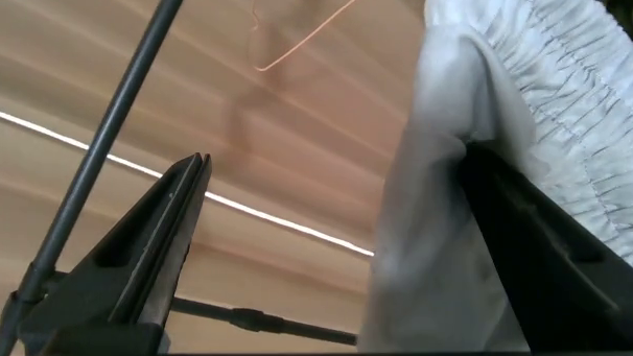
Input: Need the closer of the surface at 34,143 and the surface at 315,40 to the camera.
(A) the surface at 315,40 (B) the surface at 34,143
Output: B
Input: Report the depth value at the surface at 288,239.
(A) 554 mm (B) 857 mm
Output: B
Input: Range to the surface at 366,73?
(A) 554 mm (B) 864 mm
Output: B
